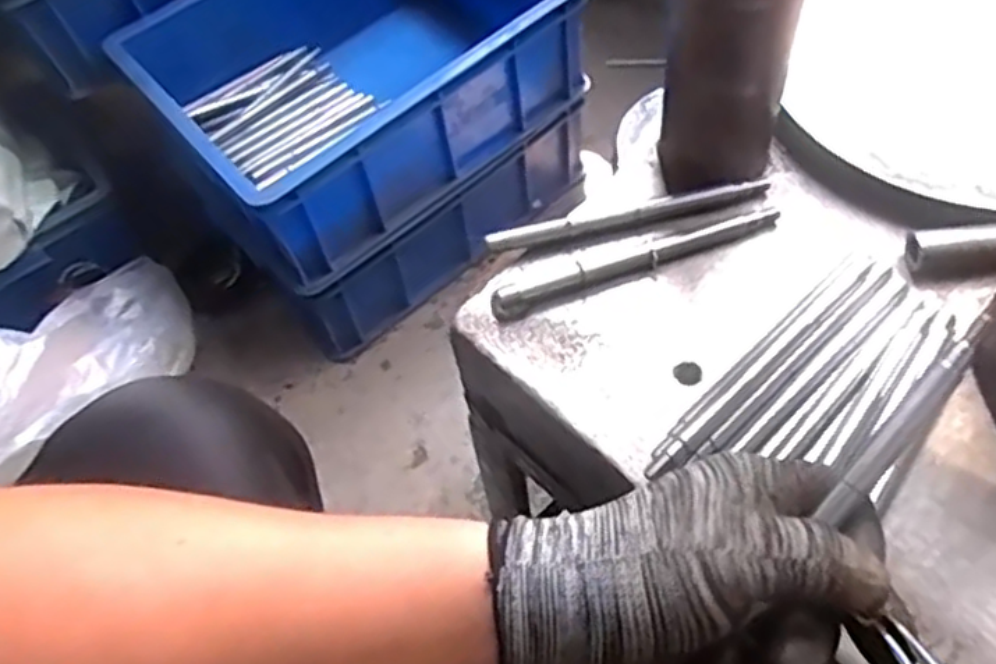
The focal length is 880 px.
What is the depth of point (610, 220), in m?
0.491
